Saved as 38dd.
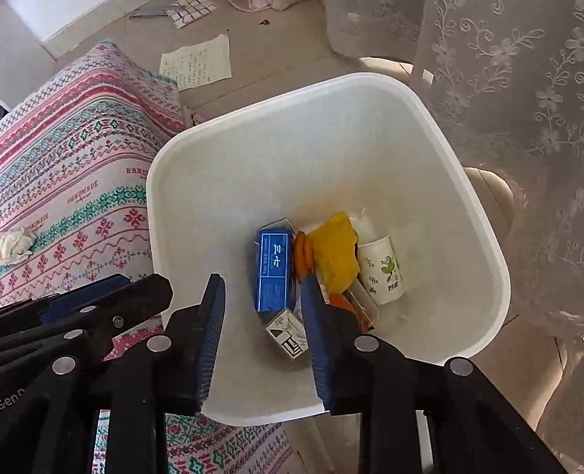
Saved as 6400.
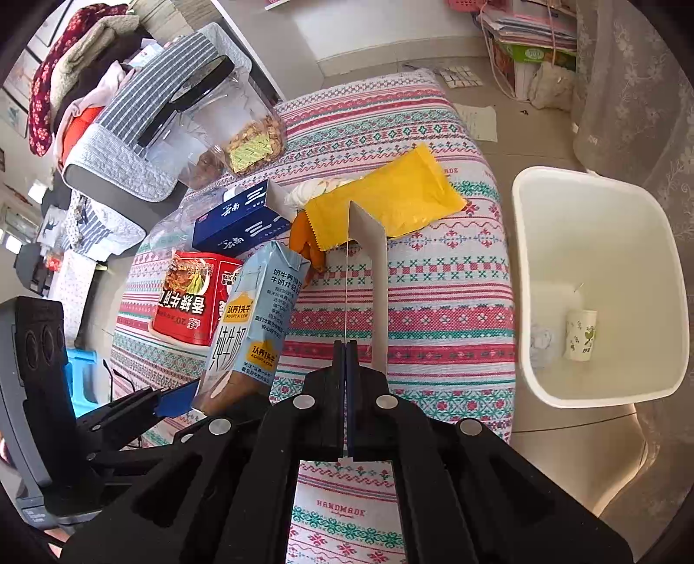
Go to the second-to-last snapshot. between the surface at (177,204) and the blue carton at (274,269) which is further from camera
I'd go with the blue carton at (274,269).
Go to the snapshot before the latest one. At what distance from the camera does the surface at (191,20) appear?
It's roughly 691mm from the lens.
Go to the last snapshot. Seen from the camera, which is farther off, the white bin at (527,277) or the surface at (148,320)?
Looks like the surface at (148,320).
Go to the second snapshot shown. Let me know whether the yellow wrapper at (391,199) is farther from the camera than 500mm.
no
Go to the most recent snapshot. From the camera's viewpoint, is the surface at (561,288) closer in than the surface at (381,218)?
no
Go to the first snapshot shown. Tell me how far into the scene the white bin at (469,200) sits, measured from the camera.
Estimated at 185mm.
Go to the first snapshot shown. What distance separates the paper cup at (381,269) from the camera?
Roughly 370mm from the viewpoint.
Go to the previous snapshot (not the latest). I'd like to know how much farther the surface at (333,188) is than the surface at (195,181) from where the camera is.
Around 93mm deeper.
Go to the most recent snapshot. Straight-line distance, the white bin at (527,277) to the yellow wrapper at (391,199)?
About 127mm.
